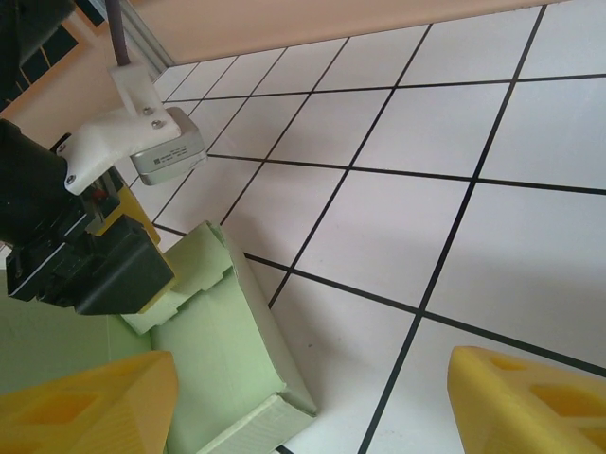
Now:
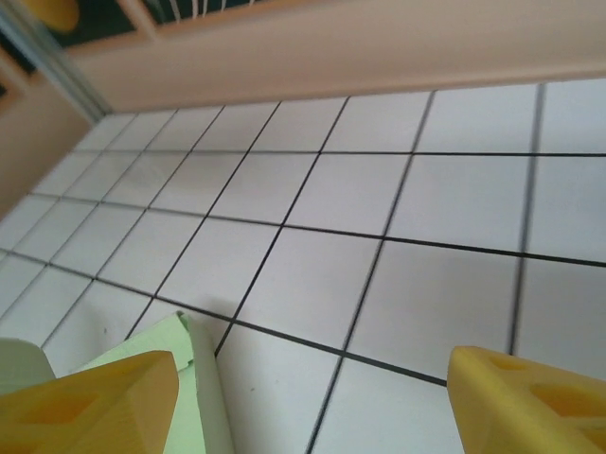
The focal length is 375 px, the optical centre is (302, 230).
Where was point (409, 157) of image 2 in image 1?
[510, 85]
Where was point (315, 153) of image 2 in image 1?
[390, 89]
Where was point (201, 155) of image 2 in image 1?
[261, 99]
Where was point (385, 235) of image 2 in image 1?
[477, 176]
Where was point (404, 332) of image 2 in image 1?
[502, 291]
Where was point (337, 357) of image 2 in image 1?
[413, 316]
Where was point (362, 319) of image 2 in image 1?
[446, 273]
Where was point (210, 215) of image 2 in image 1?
[269, 159]
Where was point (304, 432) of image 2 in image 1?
[370, 400]
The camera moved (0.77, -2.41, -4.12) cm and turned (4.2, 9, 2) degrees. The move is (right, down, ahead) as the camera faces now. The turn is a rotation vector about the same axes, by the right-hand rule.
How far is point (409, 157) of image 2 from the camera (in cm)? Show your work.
In image 1: (510, 85)
Lens distortion: small
Corrected for the turn = (510, 85) rotated by (-4.2, -9, -2) degrees = (431, 119)
Shift in y = 119 - 157 = -38 px
Pixels from centre = 119 - 230 = -111 px
Depth = (focal length × move down - pixels from centre × move ahead) / shift = (375 × (-2.41) - (-111) × (-4.12)) / (-38) = (-903.75 - 457.32) / (-38) = -1361.07 / (-38) = 35.8 cm
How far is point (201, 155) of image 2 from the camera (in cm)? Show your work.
In image 1: (261, 99)
Lens distortion: small
Corrected for the turn = (261, 99) rotated by (-4.2, -9, -2) degrees = (197, 128)
Shift in y = 128 - 155 = -27 px
Pixels from centre = 128 - 230 = -102 px
Depth = (focal length × move down - pixels from centre × move ahead) / shift = (375 × (-2.41) - (-102) × (-4.12)) / (-27) = (-903.75 - 420.24) / (-27) = -1323.99 / (-27) = 49.0 cm
